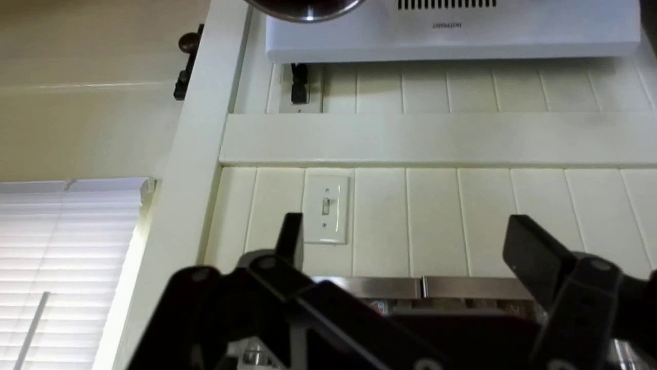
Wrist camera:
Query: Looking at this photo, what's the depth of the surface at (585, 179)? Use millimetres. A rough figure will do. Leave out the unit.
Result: 584
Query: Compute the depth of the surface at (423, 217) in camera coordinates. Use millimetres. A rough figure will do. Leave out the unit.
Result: 575
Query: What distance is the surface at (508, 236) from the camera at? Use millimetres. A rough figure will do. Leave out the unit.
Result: 159
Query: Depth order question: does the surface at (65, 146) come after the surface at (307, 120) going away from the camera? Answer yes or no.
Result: yes
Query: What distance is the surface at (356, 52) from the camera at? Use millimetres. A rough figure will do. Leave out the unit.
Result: 629
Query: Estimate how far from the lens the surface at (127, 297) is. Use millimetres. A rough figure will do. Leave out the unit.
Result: 637
